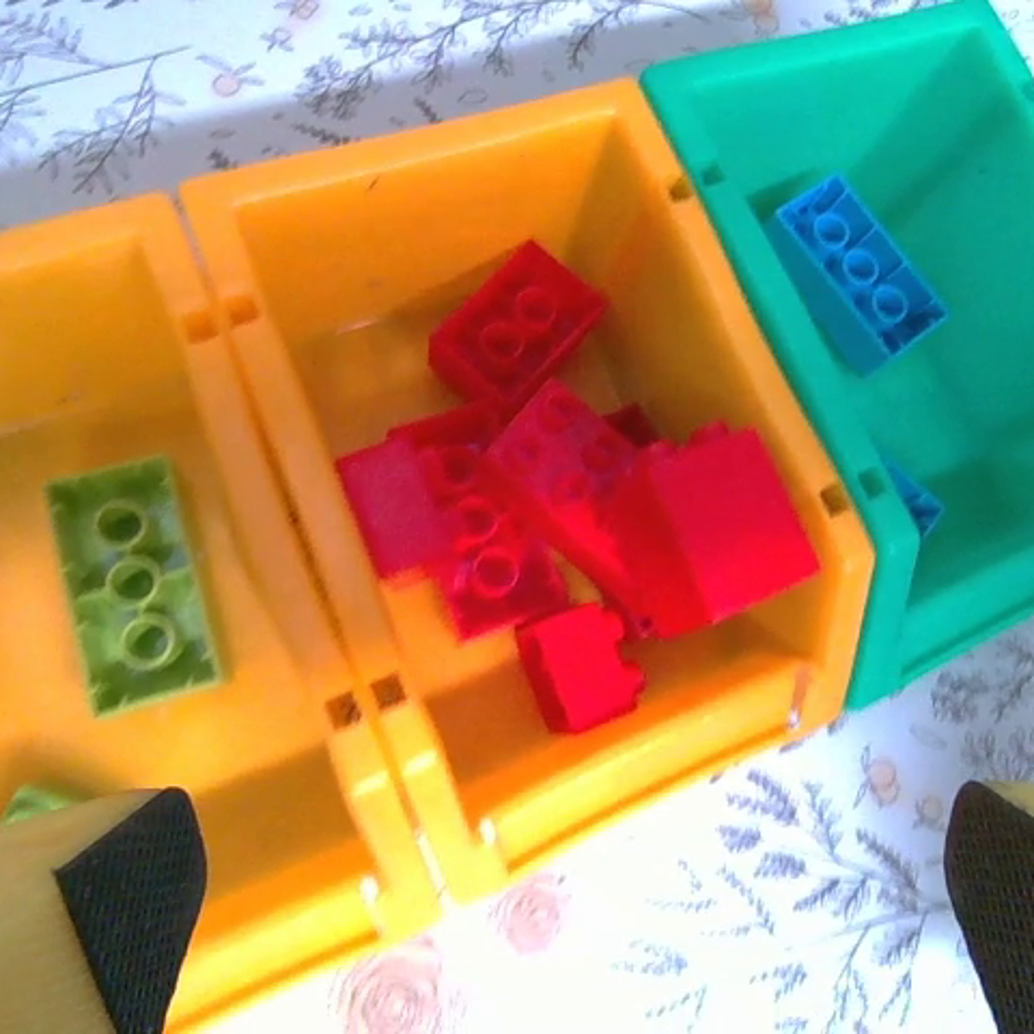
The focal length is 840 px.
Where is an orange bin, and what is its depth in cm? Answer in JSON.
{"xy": [345, 248], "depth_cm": 21.9}
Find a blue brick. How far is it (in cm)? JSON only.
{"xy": [873, 302], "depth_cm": 28.2}
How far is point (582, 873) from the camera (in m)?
0.24
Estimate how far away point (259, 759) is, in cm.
23.2
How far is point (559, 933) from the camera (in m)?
0.24
